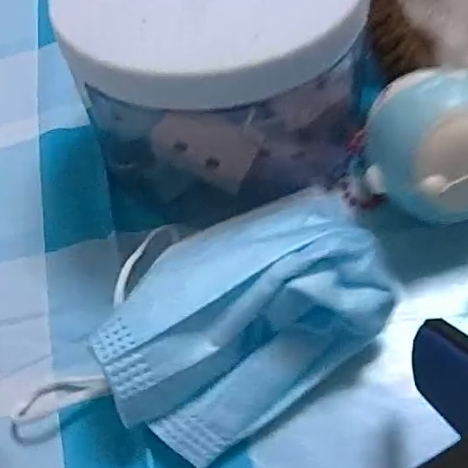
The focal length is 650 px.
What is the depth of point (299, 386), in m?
0.164
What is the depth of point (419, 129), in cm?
17.2
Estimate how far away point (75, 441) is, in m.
0.171
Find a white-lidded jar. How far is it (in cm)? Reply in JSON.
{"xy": [211, 39], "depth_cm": 16.5}
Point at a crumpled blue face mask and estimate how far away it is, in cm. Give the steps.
Pixel: (246, 326)
Endpoints: (147, 270), (267, 423)
Size in pixels = √((267 − 147)² + (423 − 270)²) = 194 px
Physical size ≈ 5.2 cm
Distance = focal length × physical size ÷ size in pixels = 650 × 5.2 ÷ 194 = 17.4 cm
